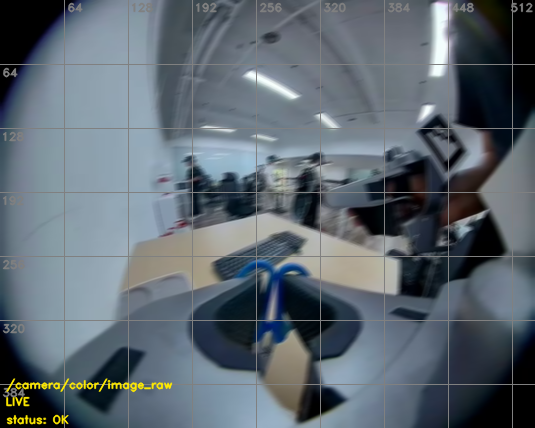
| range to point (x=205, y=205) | 4.36 m |
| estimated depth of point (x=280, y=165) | 6.07 m |
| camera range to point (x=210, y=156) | 4.59 m |
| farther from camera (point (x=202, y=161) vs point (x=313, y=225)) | Point (x=202, y=161) |
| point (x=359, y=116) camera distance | 3.16 m |
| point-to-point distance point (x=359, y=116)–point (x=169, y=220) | 5.84 m |
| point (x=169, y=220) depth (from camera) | 1.46 m |
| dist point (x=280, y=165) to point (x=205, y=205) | 3.96 m |
